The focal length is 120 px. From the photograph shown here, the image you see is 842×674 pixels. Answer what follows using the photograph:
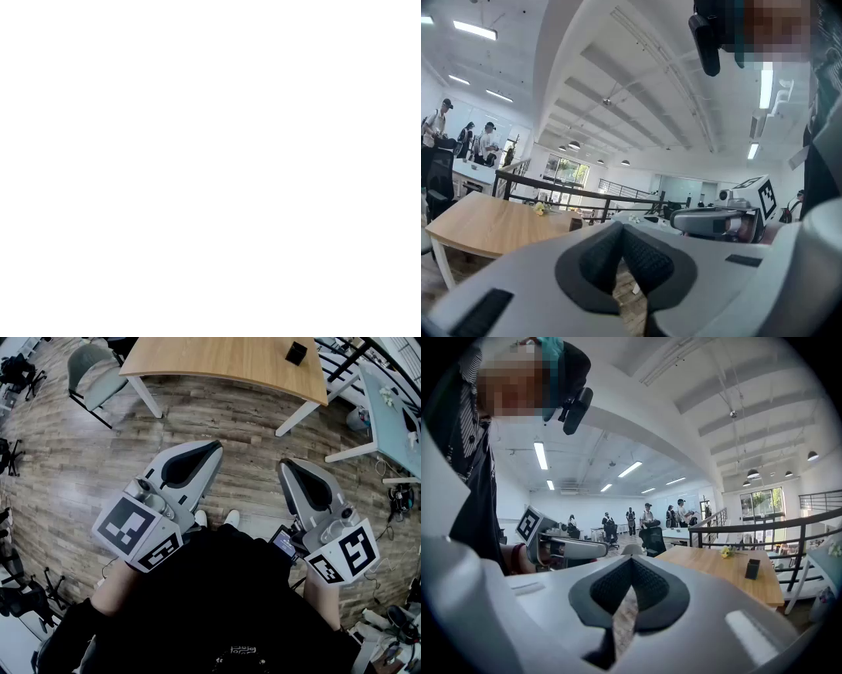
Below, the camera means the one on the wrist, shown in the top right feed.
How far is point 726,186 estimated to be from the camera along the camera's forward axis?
428.5 centimetres

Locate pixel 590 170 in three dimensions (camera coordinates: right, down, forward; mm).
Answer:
(-2691, 139, 7227)

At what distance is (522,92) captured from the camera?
9.264 ft

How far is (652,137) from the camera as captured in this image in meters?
5.509

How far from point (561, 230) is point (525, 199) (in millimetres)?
687

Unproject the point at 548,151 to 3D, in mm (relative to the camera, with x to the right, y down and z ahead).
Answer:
(-5286, -1020, 6298)

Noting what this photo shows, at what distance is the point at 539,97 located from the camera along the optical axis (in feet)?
4.202

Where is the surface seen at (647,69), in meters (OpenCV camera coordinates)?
(0.394, -2.133, 2.054)

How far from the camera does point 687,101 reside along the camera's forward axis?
2389 millimetres

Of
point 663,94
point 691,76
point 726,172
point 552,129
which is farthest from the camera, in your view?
point 552,129

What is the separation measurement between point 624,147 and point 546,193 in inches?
235.20

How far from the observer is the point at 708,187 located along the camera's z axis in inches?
189.99

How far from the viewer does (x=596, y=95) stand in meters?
3.333

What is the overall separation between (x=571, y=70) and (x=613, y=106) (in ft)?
6.176

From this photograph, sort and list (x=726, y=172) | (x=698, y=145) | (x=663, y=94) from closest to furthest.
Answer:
(x=663, y=94) < (x=726, y=172) < (x=698, y=145)

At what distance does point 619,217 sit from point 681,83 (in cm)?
262.5

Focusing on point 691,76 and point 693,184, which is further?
point 693,184

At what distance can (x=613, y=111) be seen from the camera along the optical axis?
3.948m

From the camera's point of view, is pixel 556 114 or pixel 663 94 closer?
pixel 663 94

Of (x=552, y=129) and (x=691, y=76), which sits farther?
(x=552, y=129)

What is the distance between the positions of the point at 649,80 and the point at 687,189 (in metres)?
4.852

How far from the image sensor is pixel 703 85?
6.286ft

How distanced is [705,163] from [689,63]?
436.4 centimetres
